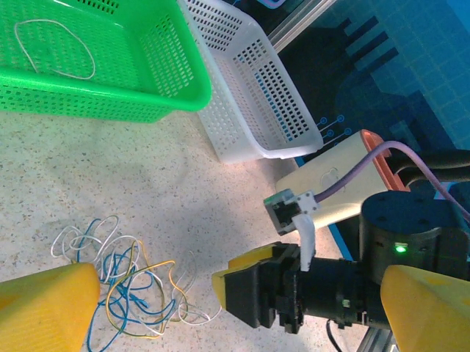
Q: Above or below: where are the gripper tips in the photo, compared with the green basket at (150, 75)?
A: In the photo, the gripper tips are below the green basket at (150, 75).
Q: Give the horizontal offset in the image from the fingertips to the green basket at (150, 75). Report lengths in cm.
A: Approximately 14.8 centimeters to the left.
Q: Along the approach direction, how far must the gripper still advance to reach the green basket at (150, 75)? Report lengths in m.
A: About 0.423 meters.
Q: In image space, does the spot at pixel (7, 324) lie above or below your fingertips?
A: In the camera image, the spot at pixel (7, 324) is below the fingertips.
